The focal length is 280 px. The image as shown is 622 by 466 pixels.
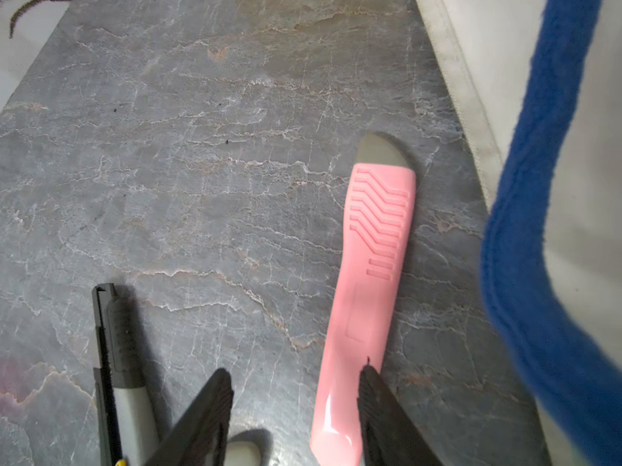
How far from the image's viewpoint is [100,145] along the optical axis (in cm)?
24.2

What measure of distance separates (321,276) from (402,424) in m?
0.090

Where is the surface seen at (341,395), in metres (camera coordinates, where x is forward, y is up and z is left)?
(0.132, -0.070, -0.013)

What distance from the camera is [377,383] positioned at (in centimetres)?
8.6

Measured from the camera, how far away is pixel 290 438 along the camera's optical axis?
14.2cm

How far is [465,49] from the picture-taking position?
0.524 feet

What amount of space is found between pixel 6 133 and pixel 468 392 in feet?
1.613

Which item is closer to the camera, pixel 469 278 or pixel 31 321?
pixel 469 278

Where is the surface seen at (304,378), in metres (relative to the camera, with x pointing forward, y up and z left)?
(0.147, -0.072, 0.004)

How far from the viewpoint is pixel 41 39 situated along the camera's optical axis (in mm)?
361

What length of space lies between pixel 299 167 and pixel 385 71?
0.258 feet

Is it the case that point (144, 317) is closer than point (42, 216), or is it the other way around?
point (144, 317)

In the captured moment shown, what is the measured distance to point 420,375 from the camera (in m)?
0.135

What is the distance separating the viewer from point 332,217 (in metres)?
0.165

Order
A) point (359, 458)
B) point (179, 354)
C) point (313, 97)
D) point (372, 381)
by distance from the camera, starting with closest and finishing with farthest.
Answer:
point (372, 381), point (359, 458), point (179, 354), point (313, 97)

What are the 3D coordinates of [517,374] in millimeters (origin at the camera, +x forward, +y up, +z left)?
(127, -56, -87)

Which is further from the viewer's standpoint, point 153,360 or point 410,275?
point 153,360

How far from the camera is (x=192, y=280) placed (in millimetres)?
179

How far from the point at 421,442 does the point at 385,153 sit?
0.394 ft

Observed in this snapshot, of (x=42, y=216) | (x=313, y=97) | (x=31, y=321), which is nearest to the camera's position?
(x=313, y=97)

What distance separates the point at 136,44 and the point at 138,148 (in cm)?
12.2

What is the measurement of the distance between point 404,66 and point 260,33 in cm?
12.1

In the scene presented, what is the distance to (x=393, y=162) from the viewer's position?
147 mm
